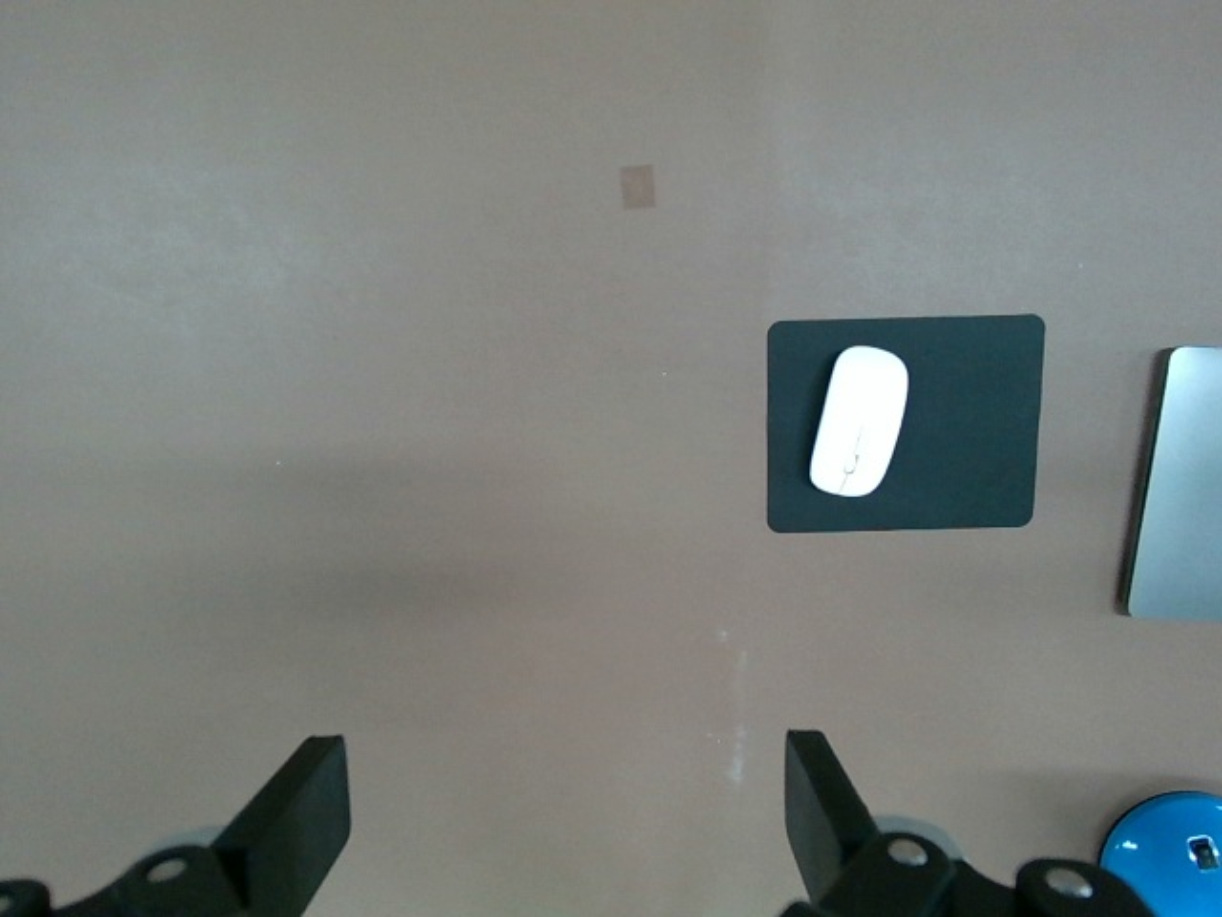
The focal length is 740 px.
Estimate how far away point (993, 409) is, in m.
0.564
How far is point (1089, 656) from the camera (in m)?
0.597
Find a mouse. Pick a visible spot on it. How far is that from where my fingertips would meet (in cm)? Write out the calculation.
Where the fingertips would meet: at (570, 746), depth: about 16.4 cm
Mouse: at (867, 390), depth: about 54.8 cm
Ahead = object depth - fingertip depth = 54.8 - 16.4 = 38.4 cm
Right of the fingertips: about 19.6 cm
Down from the fingertips: about -11.9 cm
Straight-line distance = sqrt(ahead^2 + right^2 + down^2) = sqrt(38.4^2 + 19.6^2 + (-11.9)^2) = 44.7 cm
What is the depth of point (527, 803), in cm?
62.8
